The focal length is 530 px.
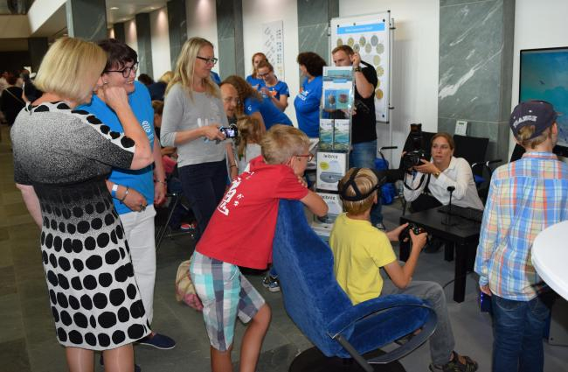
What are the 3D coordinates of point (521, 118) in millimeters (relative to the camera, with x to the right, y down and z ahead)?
(873, -248, 1942)

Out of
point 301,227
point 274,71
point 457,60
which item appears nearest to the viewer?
point 301,227

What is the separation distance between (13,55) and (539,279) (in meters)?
30.8

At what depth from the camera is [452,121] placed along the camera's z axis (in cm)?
546

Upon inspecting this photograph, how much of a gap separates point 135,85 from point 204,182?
3.00ft

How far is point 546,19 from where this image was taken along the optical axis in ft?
15.0

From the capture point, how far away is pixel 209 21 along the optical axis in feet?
34.6

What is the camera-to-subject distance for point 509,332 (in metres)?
2.00

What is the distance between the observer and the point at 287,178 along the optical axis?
1.94 metres

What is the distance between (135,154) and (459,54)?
4.31 metres

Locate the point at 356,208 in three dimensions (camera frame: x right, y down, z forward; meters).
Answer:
(0.30, 0.09, 2.15)

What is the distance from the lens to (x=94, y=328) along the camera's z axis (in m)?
1.86

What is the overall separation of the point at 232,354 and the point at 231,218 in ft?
3.50

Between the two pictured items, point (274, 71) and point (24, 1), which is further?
point (24, 1)

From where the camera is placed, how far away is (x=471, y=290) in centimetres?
341

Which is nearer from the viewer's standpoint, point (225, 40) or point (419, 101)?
point (419, 101)

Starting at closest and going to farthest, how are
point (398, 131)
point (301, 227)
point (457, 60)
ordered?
point (301, 227)
point (457, 60)
point (398, 131)

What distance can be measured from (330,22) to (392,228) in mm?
2918

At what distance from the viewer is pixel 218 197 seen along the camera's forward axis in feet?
10.9

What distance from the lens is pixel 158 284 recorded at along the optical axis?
3766mm

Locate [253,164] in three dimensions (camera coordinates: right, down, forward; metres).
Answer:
(-0.12, -0.09, 2.09)

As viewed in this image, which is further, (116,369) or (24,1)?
(24,1)

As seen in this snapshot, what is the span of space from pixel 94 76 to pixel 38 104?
0.20m
